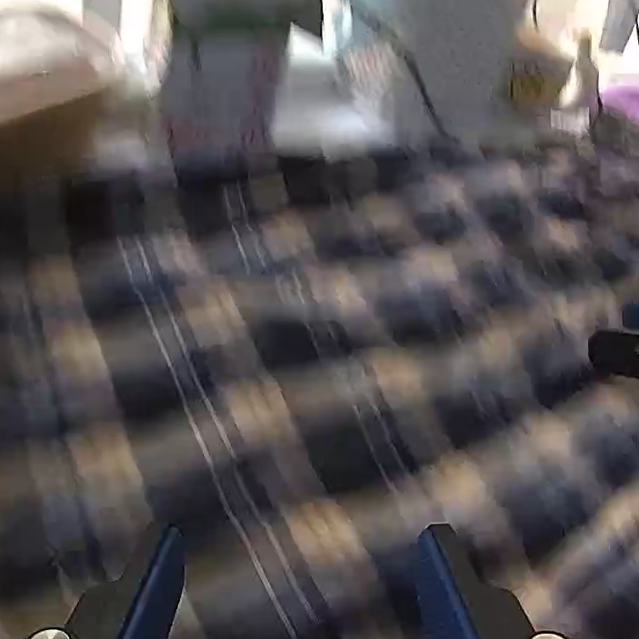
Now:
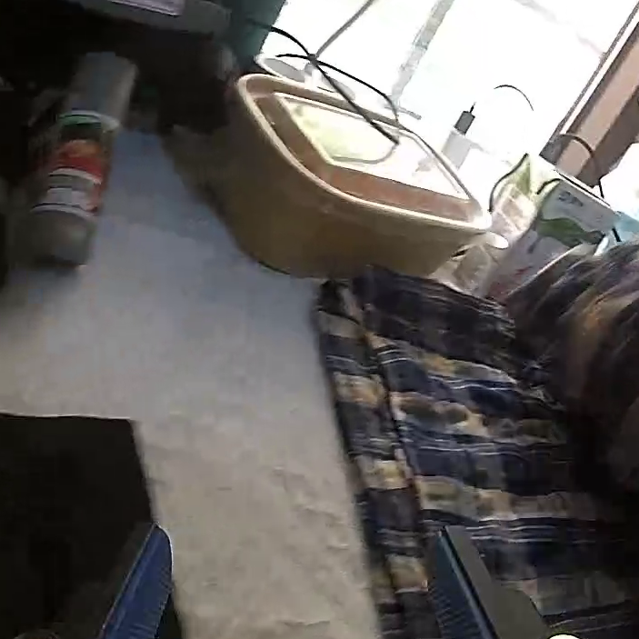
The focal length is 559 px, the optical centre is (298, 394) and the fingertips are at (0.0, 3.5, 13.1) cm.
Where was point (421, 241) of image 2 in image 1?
[31, 132]
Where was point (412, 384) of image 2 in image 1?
out of view
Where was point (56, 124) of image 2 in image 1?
out of view
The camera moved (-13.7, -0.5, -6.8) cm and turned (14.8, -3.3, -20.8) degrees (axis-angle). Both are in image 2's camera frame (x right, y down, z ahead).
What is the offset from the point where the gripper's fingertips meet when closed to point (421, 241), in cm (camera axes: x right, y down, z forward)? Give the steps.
Match in image 1: (31, 132)
Lens distortion: too large to triangulate
Depth ≈ 28.4 cm
Right of the camera ≈ 6.5 cm
Down from the camera ≈ -8.1 cm
From the fingertips = (right, down, depth) − fingertips = (6.5, -8.1, 28.4) − (0.0, 3.5, 13.1) = (6.5, -11.6, 15.3) cm
Between the fingers? no
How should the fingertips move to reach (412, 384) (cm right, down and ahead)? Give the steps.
Match in image 1: out of view, so can't triangulate
Depth ≈ 24.1 cm
Right of the camera = (x − centre x) × depth / focal length = (412 − 298) × 24.1 / 559 = 4.9 cm
Down from the camera = (y − centre y) × depth / focal length = (384 − 394) × 24.1 / 559 = -0.4 cm
From the fingertips = (right, down, depth) − fingertips = (4.9, -0.4, 24.1) − (0.0, 3.5, 13.1) = (4.9, -3.9, 11.0) cm
Between the fingers? no
